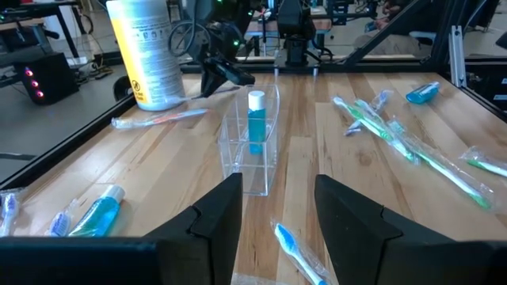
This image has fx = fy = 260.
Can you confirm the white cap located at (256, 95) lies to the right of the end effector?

nope

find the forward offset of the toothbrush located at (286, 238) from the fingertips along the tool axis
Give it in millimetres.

105

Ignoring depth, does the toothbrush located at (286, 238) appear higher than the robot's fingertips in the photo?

nope

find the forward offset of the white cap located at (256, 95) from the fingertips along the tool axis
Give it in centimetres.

26.4

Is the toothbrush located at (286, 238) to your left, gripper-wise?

nope

